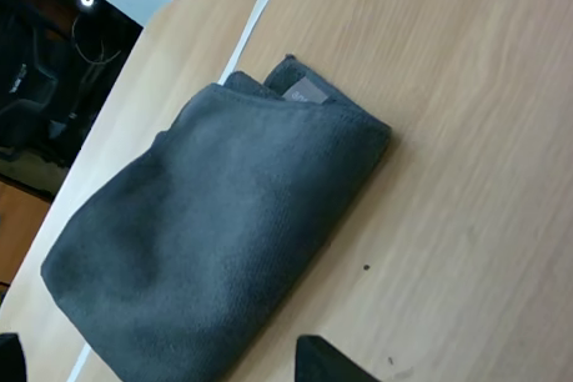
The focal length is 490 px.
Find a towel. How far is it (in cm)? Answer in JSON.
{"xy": [200, 234], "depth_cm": 31.3}
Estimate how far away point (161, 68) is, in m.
0.507
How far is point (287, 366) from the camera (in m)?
0.262
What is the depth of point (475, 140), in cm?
23.3
